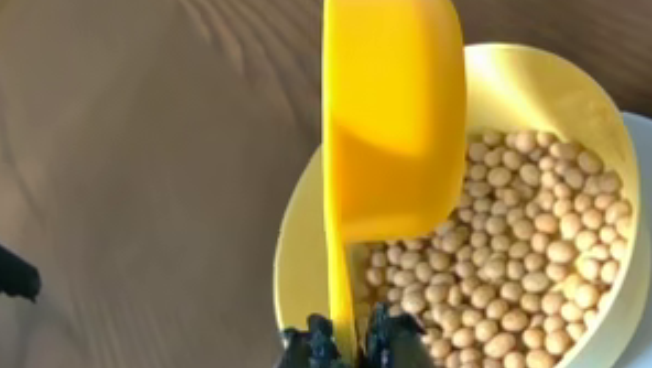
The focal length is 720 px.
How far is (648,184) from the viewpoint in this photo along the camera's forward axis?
0.705ft

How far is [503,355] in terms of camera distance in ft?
0.68

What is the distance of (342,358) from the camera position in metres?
0.09

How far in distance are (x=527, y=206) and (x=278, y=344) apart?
15.4cm

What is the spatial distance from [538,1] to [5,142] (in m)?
0.50

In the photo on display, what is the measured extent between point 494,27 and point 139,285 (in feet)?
0.81

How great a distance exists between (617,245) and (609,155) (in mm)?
26

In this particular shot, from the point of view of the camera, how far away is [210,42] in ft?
1.63

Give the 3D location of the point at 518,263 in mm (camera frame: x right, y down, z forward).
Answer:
(59, 24, 219)

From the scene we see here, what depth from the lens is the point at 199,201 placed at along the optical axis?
16.62 inches

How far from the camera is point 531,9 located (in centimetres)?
32.7

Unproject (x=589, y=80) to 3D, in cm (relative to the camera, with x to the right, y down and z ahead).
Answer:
(7.1, -2.8, 19.0)

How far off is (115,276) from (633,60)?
315 millimetres

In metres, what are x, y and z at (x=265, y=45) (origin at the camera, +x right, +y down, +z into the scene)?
(-0.038, -0.089, 0.452)

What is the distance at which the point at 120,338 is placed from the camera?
1.349ft

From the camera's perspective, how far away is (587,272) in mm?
204

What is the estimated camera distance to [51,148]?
575 millimetres

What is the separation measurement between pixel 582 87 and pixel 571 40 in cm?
12.3
